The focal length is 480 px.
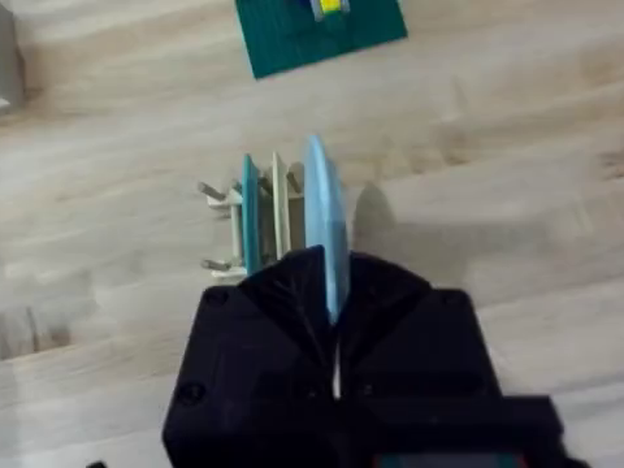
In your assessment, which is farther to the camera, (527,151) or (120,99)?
(120,99)

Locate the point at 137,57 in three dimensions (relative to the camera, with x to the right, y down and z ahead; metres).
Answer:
(-0.183, -0.186, 0.504)

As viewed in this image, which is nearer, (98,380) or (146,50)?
(98,380)

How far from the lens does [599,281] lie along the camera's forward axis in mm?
425

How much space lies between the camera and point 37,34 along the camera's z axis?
1.710 ft

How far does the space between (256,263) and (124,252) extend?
188mm

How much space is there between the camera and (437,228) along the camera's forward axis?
44.7cm

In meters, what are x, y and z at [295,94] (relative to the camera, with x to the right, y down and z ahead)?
(-0.016, -0.142, 0.480)

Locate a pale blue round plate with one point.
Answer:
(324,222)

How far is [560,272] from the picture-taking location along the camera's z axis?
430mm

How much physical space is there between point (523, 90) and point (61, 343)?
0.513 meters

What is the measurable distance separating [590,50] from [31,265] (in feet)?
1.948

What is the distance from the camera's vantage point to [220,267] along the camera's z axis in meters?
0.430

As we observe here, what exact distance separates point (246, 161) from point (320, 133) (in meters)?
0.126

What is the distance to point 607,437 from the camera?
408mm

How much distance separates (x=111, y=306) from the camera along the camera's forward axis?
473 mm

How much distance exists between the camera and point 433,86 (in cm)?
46.5
